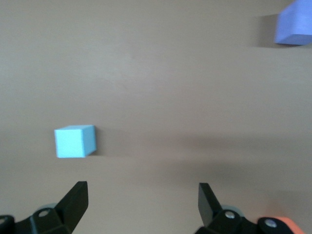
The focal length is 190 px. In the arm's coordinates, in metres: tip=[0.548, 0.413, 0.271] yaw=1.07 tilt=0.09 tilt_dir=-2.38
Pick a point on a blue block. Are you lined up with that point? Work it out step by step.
Blue block: pixel (74, 141)
Going straight down, the gripper lands at: (162, 133)
Error right in the image: about -0.180 m
Error up in the image: about -0.008 m
Image right, in the arm's axes = (cos(yaw), sin(yaw)) = (cos(1.07), sin(1.07)) = (0.480, 0.877)
Image up, in the arm's axes = (-sin(yaw), cos(yaw)) = (-0.877, 0.480)
Move = error right * image right + error up * image up = -0.180 * (0.480, 0.877) + (-0.008) * (-0.877, 0.480) = (-0.079, -0.162) m
New position = tip + move = (0.548, 0.413) + (-0.079, -0.162) = (0.469, 0.251) m
Length of the move = sqrt((-0.079)^2 + (-0.162)^2) = 0.180 m
Lined up (within 0.02 m)? 0.180 >= 0.02, so no
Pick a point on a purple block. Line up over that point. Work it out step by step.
Purple block: pixel (294, 24)
Going straight down, the gripper lands at: (162, 133)
Error right in the image: about 0.244 m
Error up in the image: about 0.210 m
Image right, in the arm's axes = (cos(yaw), sin(yaw)) = (cos(1.07), sin(1.07)) = (0.480, 0.877)
Image up, in the arm's axes = (-sin(yaw), cos(yaw)) = (-0.877, 0.480)
Move = error right * image right + error up * image up = 0.244 * (0.480, 0.877) + 0.210 * (-0.877, 0.480) = (-0.067, 0.315) m
New position = tip + move = (0.548, 0.413) + (-0.067, 0.315) = (0.481, 0.728) m
Length of the move = sqrt((-0.067)^2 + 0.315^2) = 0.322 m
Lined up before the move (within 0.02 m)? 0.322 >= 0.02, so no
